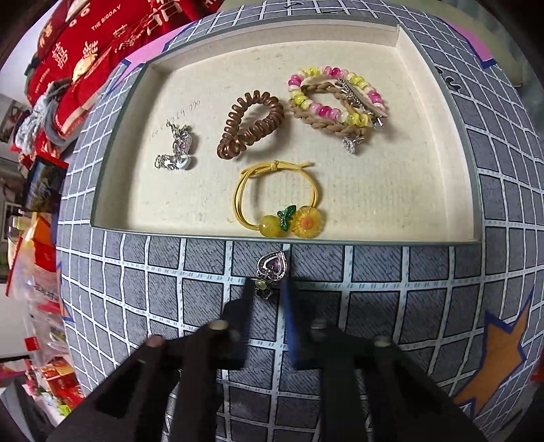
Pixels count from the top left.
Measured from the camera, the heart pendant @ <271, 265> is 132 mm away.
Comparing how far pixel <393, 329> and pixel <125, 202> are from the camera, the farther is pixel <125, 202>.
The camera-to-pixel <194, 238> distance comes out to 150 mm.
